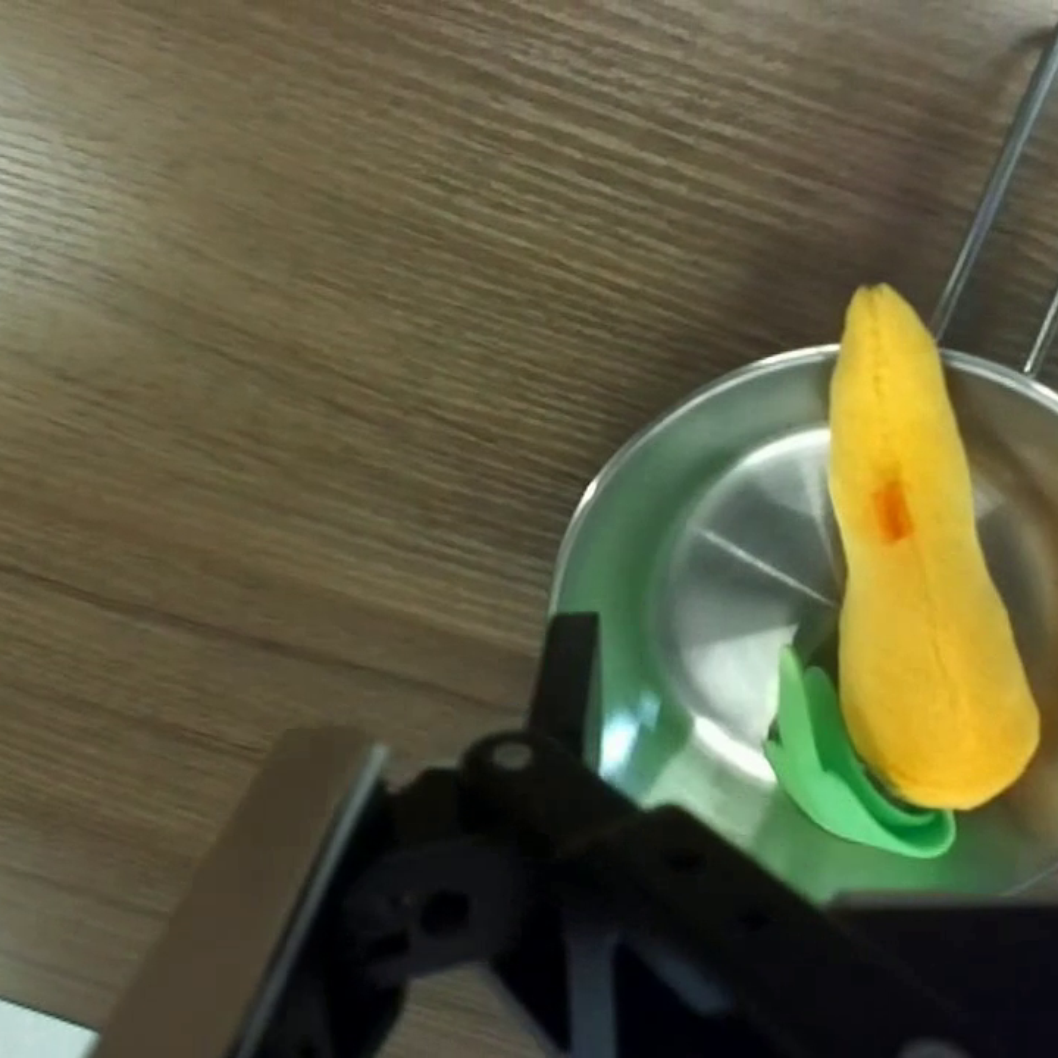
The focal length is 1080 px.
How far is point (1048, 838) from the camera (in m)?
0.23
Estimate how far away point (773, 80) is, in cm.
21.5
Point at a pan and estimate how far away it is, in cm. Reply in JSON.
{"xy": [753, 582], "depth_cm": 25.1}
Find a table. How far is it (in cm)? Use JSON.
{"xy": [188, 368], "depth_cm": 25.8}
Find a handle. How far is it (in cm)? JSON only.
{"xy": [999, 191], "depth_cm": 21.5}
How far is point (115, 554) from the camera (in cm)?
27.8
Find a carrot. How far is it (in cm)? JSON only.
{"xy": [929, 645], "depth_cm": 19.7}
